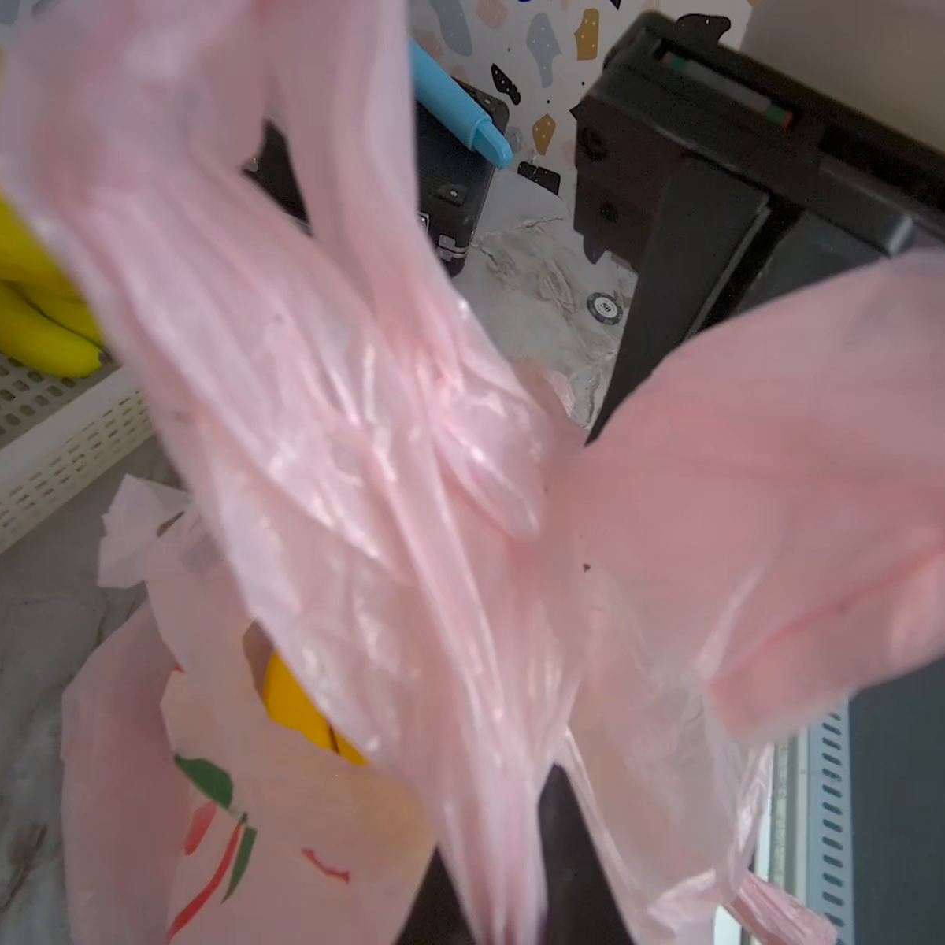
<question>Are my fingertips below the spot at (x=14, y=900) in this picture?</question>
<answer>No</answer>
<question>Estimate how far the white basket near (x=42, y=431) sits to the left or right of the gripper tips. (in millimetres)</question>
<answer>Left by 213 millimeters</answer>
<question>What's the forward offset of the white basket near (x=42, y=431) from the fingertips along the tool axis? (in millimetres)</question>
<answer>Approximately 161 millimeters</answer>
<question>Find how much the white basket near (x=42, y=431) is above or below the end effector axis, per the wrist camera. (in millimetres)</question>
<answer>Up by 4 millimeters</answer>
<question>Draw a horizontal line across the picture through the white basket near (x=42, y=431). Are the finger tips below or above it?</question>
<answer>Below</answer>
